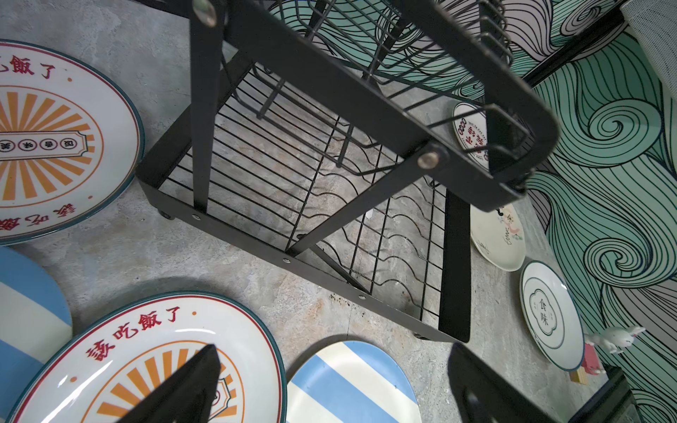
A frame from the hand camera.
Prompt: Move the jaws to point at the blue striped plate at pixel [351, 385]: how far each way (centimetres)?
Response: 2.3 right, then 21.3 down

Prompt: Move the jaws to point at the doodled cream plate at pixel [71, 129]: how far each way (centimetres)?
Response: 27.3 left, then 5.3 up

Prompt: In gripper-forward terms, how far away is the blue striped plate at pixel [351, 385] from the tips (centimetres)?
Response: 11.1

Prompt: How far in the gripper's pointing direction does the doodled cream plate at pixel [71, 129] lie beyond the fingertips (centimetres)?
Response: 20.4

